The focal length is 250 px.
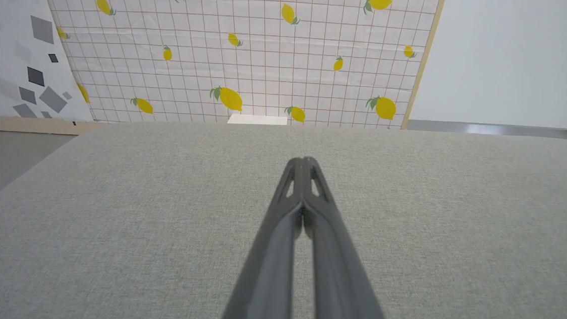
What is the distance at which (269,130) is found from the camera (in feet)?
1.373

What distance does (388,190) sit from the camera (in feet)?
0.956

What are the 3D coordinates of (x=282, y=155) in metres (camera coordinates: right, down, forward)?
(-0.002, -0.006, 0.350)

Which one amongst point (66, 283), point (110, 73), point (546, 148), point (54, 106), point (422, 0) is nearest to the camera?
point (66, 283)

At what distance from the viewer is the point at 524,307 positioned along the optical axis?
18.5cm

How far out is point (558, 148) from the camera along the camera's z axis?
40.5 centimetres

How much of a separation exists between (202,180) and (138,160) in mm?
110

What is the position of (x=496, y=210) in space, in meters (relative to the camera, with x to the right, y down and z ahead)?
(0.242, 0.058, 0.268)

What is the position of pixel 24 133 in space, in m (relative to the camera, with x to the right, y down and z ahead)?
(-1.160, -0.113, 1.084)

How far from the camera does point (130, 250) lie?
226mm

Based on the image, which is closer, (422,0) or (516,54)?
(422,0)

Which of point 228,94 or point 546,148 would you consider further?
point 228,94

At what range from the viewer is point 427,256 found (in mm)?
221

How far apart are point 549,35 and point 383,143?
1141 mm

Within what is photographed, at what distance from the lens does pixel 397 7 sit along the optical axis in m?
0.721

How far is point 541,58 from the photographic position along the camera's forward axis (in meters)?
0.932

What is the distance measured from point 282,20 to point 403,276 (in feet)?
2.571

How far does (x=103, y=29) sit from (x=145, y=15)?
16.3 cm

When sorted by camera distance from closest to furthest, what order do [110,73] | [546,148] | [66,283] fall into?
[66,283] → [546,148] → [110,73]

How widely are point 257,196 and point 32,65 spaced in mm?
1149

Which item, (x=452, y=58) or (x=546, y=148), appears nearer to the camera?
(x=546, y=148)

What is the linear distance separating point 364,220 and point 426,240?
0.061 m

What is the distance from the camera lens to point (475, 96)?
104.5 centimetres
